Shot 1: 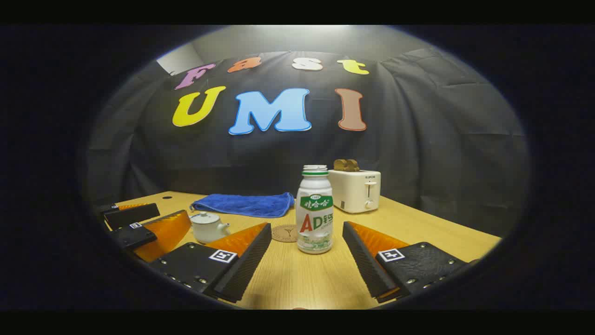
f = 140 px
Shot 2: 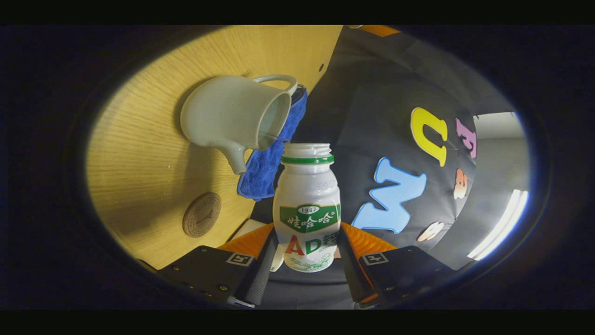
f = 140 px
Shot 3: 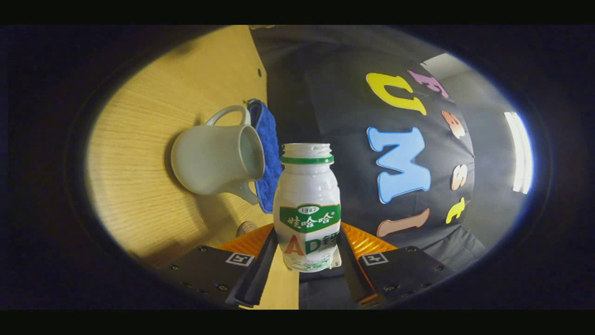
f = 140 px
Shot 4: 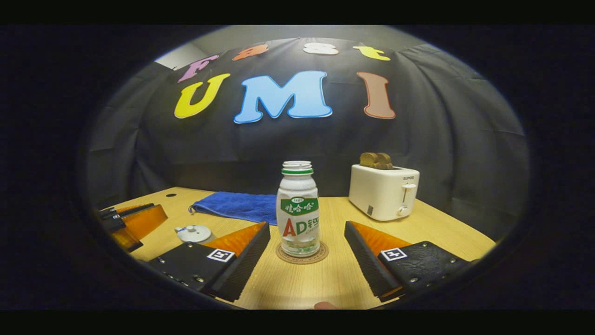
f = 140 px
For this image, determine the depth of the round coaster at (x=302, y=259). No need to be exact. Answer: 195 millimeters
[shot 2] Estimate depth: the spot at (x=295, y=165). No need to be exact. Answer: 97 millimeters
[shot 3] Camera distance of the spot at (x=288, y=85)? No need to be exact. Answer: 451 millimeters
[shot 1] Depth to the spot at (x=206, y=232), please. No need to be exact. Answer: 203 millimeters
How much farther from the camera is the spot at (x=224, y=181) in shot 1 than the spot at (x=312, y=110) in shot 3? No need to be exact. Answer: 151 millimeters
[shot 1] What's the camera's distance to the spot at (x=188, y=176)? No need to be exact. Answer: 615 millimeters
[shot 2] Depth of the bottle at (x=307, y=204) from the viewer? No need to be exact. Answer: 97 millimeters
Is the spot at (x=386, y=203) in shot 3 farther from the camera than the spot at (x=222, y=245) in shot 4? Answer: yes
